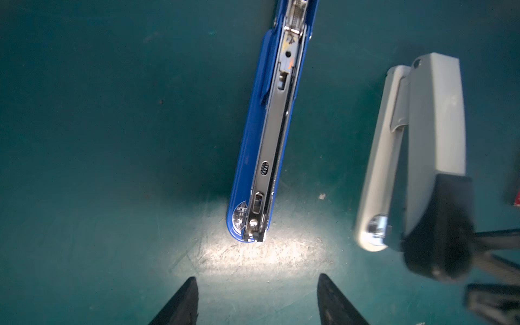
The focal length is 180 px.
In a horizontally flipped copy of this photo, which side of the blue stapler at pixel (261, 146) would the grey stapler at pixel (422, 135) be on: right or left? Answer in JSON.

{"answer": "left"}

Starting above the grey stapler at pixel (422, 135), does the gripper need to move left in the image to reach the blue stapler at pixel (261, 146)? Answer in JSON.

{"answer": "yes"}

